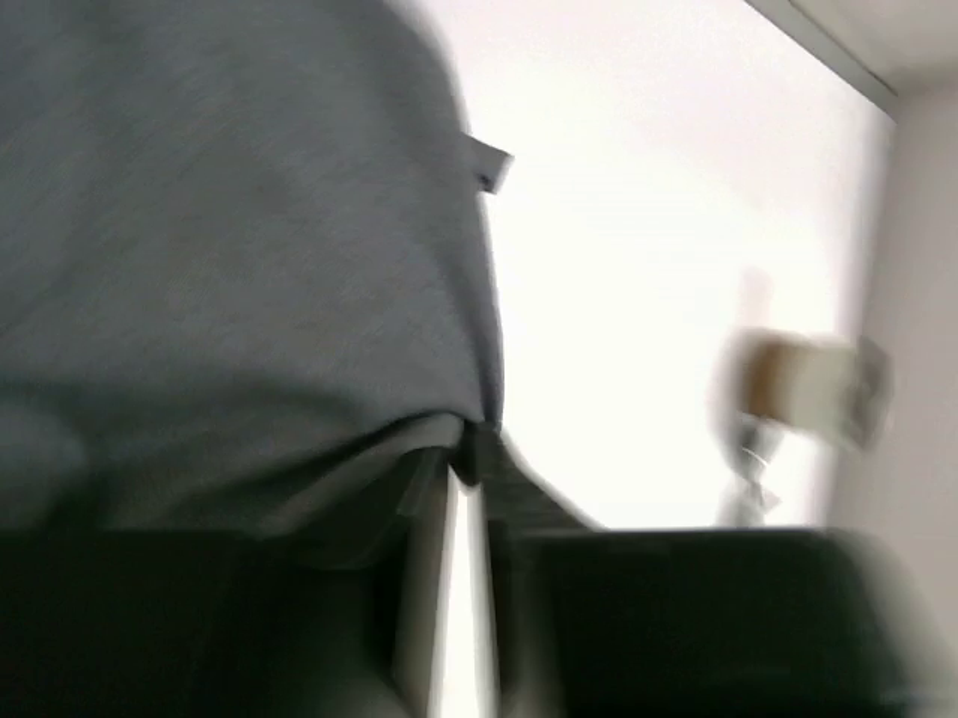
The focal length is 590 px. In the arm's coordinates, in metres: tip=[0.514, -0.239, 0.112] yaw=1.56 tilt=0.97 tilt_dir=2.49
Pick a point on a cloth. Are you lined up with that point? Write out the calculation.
Cloth: at (247, 295)
Going straight down, the gripper lands at: (391, 408)
Gap right in the image ≈ -0.029 m
Gap up in the image ≈ 0.034 m
Image right, in the arm's axes = (cos(yaw), sin(yaw)) = (cos(1.56), sin(1.56)) = (0.011, 1.000)
Image up, in the arm's axes = (-sin(yaw), cos(yaw)) = (-1.000, 0.011)
Move = gap right * image right + gap up * image up = -0.029 * (0.011, 1.000) + 0.034 * (-1.000, 0.011) = (-0.034, -0.029) m
New position = tip + move = (0.514, -0.239) + (-0.034, -0.029) = (0.480, -0.268) m
Distance to move = sqrt((-0.034)^2 + (-0.029)^2) = 0.045 m
Lined up (within 0.02 m)? 0.045 >= 0.02, so no
